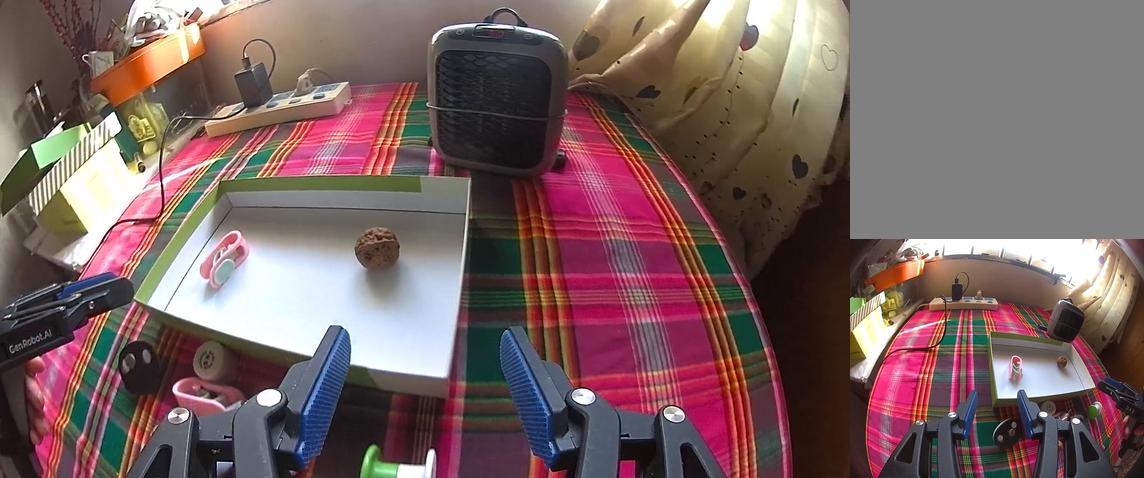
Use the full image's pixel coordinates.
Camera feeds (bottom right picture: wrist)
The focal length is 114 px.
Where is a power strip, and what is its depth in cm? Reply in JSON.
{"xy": [963, 304], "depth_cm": 34.3}
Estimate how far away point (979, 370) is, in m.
0.205
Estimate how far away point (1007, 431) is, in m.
0.128
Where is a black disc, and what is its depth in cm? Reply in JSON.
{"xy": [1007, 434], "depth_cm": 12.6}
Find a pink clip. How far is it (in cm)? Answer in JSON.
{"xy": [1015, 370], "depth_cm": 20.5}
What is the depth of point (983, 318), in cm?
32.6
